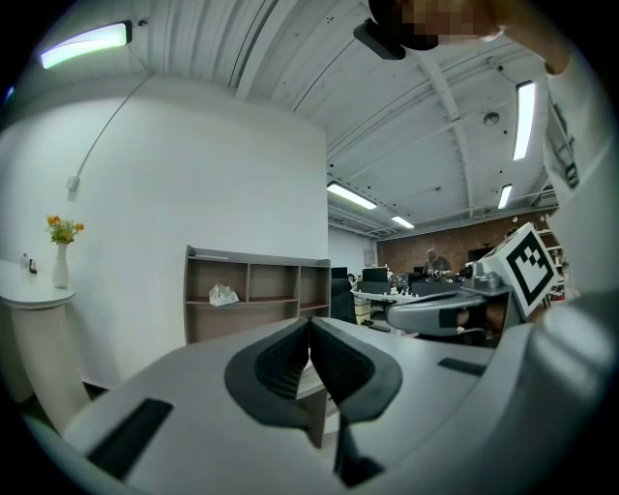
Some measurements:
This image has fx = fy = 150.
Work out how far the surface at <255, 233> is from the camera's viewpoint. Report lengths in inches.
~34.9 inches.
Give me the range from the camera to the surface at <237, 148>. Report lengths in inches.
~33.9 inches.
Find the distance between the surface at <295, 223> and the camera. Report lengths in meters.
~1.056 meters.
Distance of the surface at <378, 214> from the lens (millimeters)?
~3786 millimeters.
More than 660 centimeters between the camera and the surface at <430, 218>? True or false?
False.
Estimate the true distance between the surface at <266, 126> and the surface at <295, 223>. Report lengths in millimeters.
~914 millimeters.
